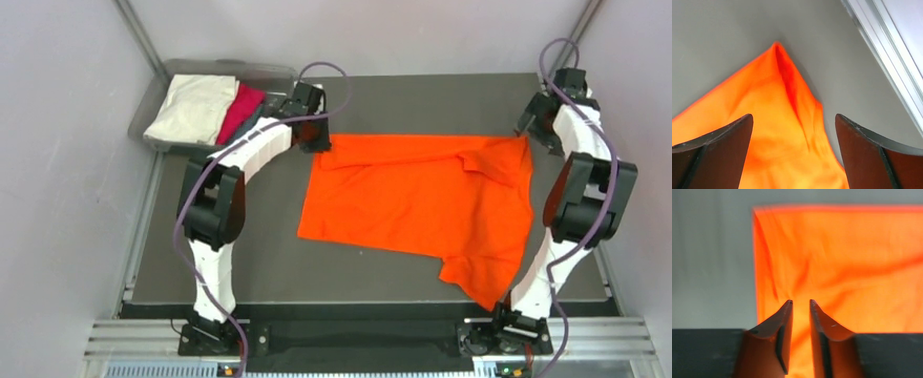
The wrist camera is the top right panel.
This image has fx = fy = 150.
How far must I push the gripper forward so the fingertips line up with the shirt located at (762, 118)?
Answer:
0.045 m more.
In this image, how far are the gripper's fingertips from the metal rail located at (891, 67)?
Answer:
0.160 m in a straight line.
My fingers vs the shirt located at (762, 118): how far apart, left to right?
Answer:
Looks like 0.050 m left.
